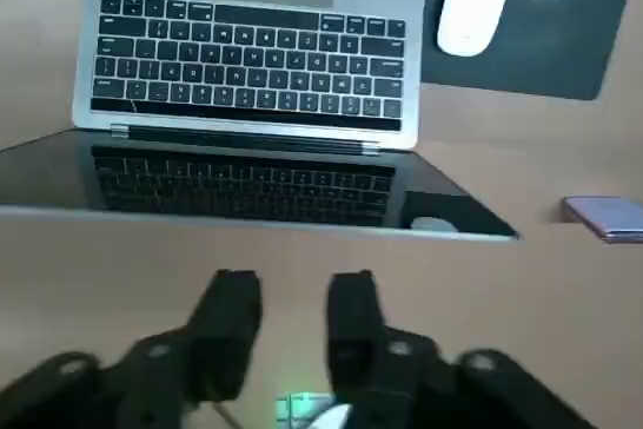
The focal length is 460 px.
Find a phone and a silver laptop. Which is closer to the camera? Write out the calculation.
Phone: pixel (616, 219), depth ≈ 46.9 cm
Silver laptop: pixel (244, 21), depth ≈ 40.7 cm
Depths: 40.7 < 46.9
Closer: silver laptop
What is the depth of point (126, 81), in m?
0.399
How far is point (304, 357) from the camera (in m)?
0.597
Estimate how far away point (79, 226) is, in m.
0.530
